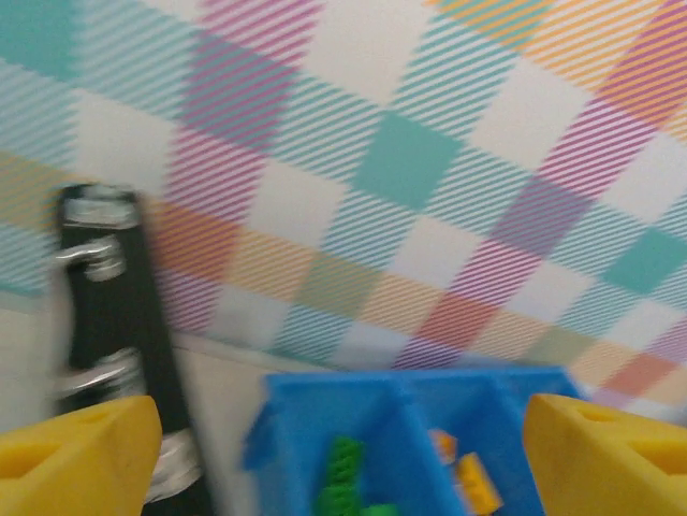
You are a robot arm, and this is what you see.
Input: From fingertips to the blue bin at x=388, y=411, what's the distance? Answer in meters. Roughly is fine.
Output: The separation between the fingertips and the blue bin at x=388, y=411 measures 0.38 m.
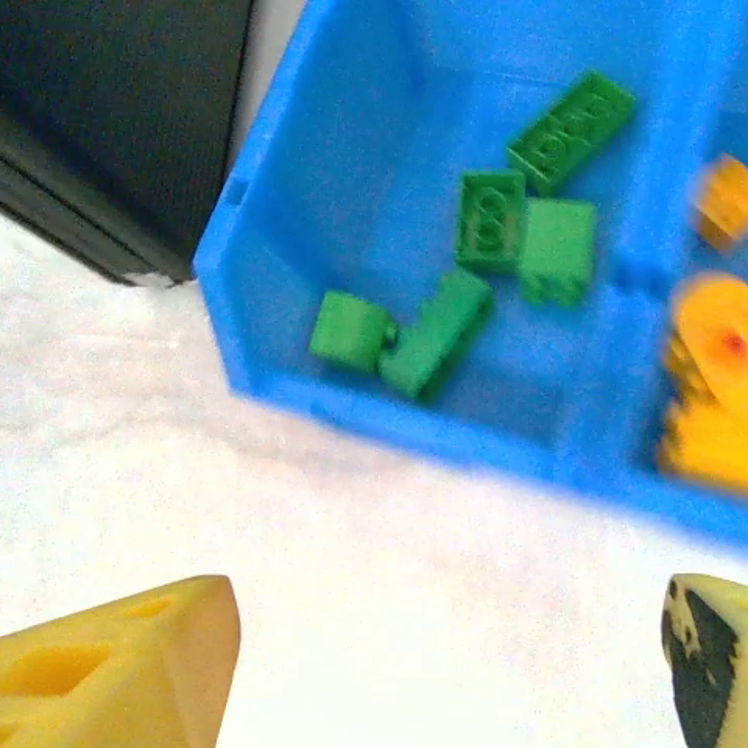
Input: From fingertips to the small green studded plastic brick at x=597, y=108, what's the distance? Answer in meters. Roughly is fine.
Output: The separation between the fingertips and the small green studded plastic brick at x=597, y=108 measures 0.29 m.
